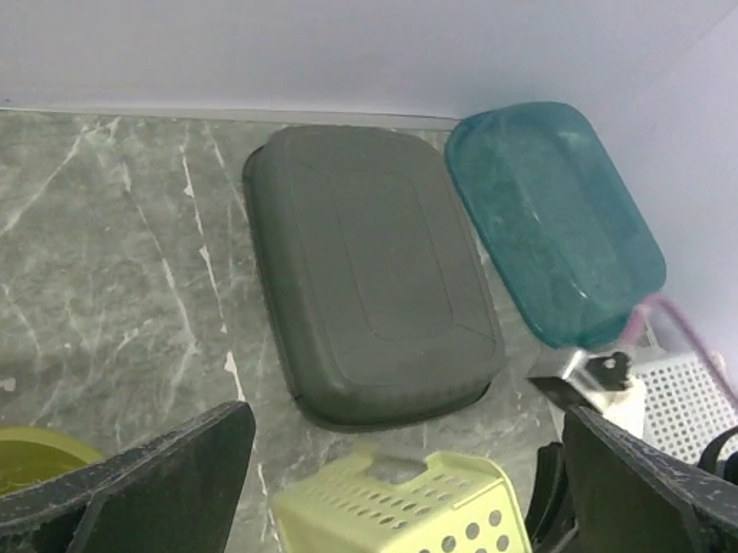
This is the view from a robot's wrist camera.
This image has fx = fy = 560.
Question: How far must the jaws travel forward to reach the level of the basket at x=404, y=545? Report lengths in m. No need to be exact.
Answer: The basket at x=404, y=545 is 0.02 meters ahead.

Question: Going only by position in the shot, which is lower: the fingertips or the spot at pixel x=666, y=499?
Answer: The spot at pixel x=666, y=499 is lower in the shot.

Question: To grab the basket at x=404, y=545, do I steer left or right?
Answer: That's left.

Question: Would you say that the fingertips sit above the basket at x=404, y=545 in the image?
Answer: Yes.

